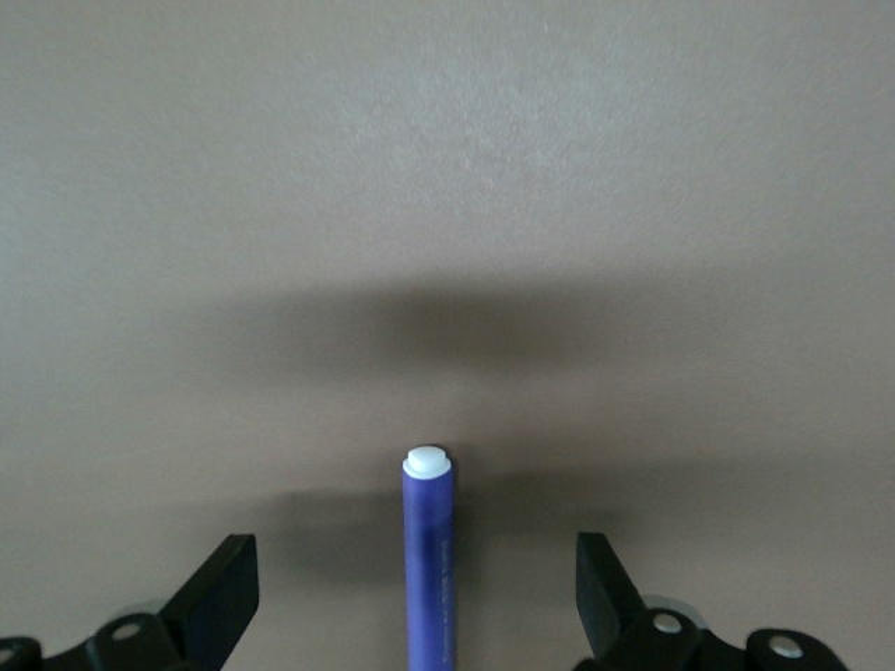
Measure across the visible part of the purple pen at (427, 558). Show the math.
True size: about 1.5 cm
Edge pixels: (405, 559), (452, 558)
Size in the image = sqrt((452 - 405)^2 + (559 - 558)^2) = 47 px
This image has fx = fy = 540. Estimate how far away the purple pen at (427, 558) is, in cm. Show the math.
Depth = focal length * true size / size in the image = 540 * 1.5 / 47 = 17.2 cm
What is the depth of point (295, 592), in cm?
18.6
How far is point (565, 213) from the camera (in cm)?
15.6
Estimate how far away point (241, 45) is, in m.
0.151
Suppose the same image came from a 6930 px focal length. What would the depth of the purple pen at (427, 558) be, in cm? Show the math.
Depth = focal length * true size / size in the image = 6930 * 1.5 / 47 = 221.2 cm
